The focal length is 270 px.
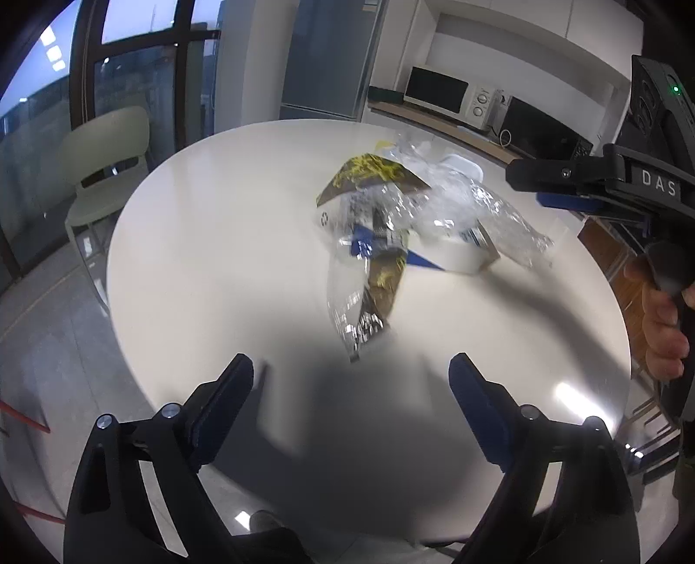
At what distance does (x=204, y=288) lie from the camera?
15.9 centimetres

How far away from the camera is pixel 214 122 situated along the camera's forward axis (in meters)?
1.469

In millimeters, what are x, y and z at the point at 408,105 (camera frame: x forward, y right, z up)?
(1194, 311, 998)

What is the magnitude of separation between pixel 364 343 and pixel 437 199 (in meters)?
0.121

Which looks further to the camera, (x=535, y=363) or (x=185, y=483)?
(x=535, y=363)

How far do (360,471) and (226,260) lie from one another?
162 mm

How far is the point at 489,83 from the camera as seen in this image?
1083mm

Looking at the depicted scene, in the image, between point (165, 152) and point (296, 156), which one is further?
point (165, 152)

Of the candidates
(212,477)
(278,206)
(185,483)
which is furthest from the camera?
(278,206)

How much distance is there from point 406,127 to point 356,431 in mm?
1327

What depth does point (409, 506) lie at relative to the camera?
0.304 feet

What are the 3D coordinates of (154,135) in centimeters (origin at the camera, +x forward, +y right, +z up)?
(139.8, -153.7, 118.3)

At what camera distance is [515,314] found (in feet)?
0.661

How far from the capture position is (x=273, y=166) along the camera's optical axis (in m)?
0.314

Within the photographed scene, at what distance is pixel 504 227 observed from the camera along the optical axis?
0.820 ft

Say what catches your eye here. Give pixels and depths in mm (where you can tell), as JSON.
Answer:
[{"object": "round white table", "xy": [217, 260], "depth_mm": 179}, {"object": "fridge", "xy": [330, 57]}, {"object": "white carton", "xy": [452, 256], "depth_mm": 210}, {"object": "pale green chair", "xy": [109, 169]}]

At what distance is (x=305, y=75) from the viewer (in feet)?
3.560

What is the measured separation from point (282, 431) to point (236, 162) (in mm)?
333
